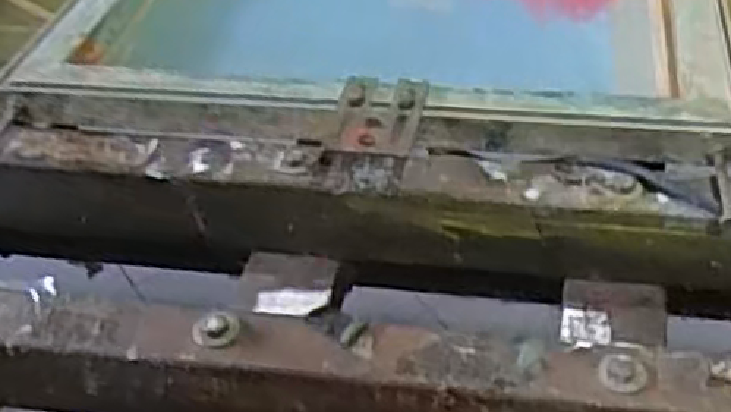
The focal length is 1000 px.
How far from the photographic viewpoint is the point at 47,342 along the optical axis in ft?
1.709

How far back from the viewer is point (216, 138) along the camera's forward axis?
2.065 feet

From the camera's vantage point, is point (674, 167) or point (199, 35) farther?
point (199, 35)

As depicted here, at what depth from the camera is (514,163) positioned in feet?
1.955

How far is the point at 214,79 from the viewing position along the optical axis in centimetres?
64.9

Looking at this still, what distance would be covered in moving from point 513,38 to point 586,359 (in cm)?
29.0

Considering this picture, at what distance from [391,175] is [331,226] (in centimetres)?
5.3

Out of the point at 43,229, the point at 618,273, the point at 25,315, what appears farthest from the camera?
the point at 43,229

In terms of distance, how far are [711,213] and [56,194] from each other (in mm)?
398

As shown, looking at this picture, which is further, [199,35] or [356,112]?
[199,35]

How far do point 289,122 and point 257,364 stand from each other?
0.176 metres

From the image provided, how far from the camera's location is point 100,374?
51.9 cm

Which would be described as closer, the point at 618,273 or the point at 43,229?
the point at 618,273

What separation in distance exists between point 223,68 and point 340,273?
0.159m

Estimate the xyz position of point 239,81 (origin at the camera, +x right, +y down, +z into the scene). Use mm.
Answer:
(-80, -79, 644)

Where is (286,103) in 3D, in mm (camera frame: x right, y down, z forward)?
(-48, -63, 618)

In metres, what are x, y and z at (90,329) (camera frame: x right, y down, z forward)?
(-0.140, 0.063, 0.522)

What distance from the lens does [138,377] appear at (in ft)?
1.720

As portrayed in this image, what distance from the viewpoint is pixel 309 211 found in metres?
0.613

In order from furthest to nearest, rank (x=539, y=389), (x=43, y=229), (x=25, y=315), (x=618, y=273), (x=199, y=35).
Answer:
(x=199, y=35), (x=43, y=229), (x=618, y=273), (x=25, y=315), (x=539, y=389)

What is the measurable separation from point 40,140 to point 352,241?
20.7 centimetres

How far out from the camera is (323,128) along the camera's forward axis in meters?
0.603

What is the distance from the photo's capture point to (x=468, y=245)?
1.994 feet
